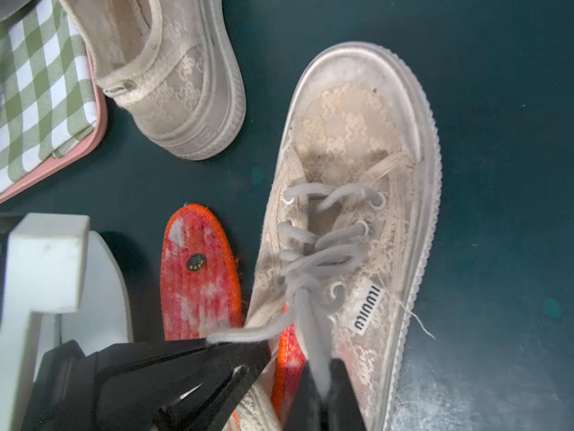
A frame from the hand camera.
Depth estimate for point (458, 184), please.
approximately 19.1 cm
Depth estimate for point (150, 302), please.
approximately 28.4 cm
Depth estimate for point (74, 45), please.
approximately 31.7 cm
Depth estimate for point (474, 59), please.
approximately 19.0 cm
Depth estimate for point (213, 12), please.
approximately 23.1 cm
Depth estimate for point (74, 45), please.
approximately 31.7 cm
